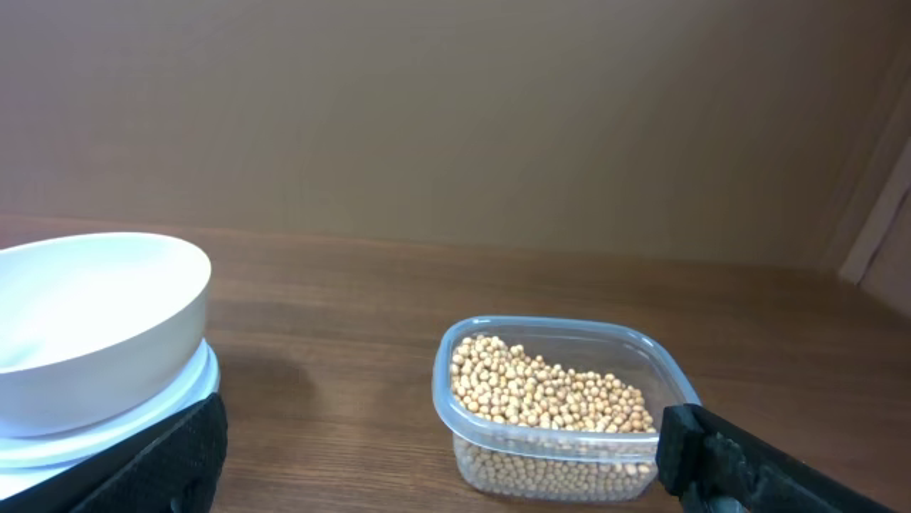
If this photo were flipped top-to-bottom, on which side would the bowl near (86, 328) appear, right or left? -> Left
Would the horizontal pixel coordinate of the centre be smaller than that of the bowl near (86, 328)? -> No
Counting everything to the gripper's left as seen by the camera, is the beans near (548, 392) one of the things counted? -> No
